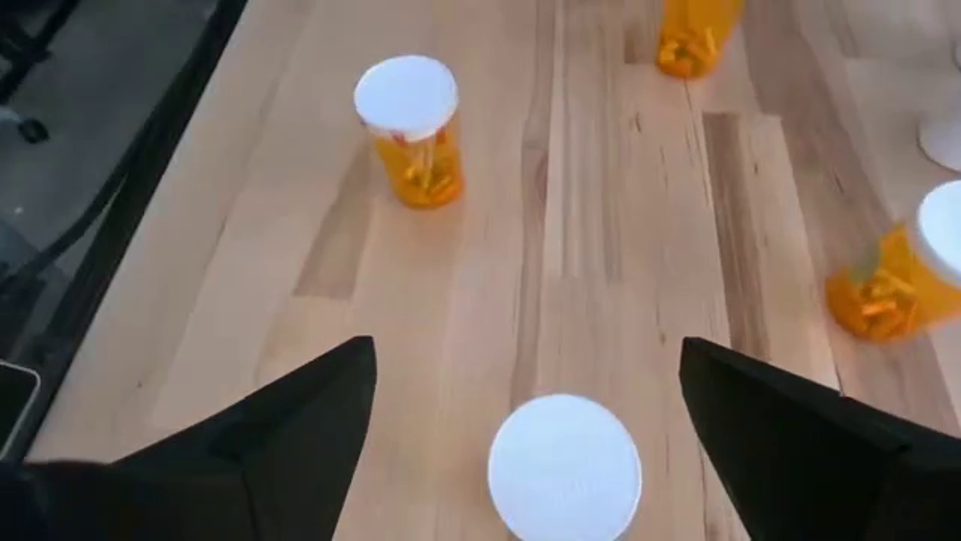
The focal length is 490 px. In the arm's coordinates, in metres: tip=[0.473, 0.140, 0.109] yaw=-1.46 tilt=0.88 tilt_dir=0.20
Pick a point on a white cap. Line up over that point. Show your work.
White cap: pixel (565, 463)
Where the gripper would land: (540, 406)
Offset right in the image ≈ 0.006 m
Offset up in the image ≈ -0.017 m
Image right, in the arm's axes = (cos(yaw), sin(yaw)) = (cos(-1.46), sin(-1.46)) = (0.111, -0.994)
Image up, in the arm's axes = (-sin(yaw), cos(yaw)) = (0.994, 0.111)
Move = offset right × image right + offset up × image up = 0.006 × (0.111, -0.994) + (-0.017) × (0.994, 0.111) = (-0.016, -0.008) m
Goal = tip + move = (0.473, 0.140) + (-0.016, -0.008) = (0.457, 0.132) m
Distance to move = √((-0.016)² + (-0.008)²) = 0.018 m
Lined up already (within 0.02 m)? 0.018 < 0.02, so yes
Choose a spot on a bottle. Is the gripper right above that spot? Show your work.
Bottle: pixel (698, 23)
Where the gripper would land: (540, 406)
Offset right in the image ≈ 0.097 m
Offset up in the image ≈ 0.213 m
Image right, in the arm's axes = (cos(yaw), sin(yaw)) = (cos(-1.46), sin(-1.46)) = (0.111, -0.994)
Image up, in the arm's axes = (-sin(yaw), cos(yaw)) = (0.994, 0.111)
Move = offset right × image right + offset up × image up = 0.097 × (0.111, -0.994) + 0.213 × (0.994, 0.111) = (0.222, -0.073) m
Goal = tip + move = (0.473, 0.140) + (0.222, -0.073) = (0.695, 0.067) m
Distance to move = √(0.222² + (-0.073)²) = 0.234 m
Lined up (within 0.02 m)? 0.234 ≥ 0.02, so no
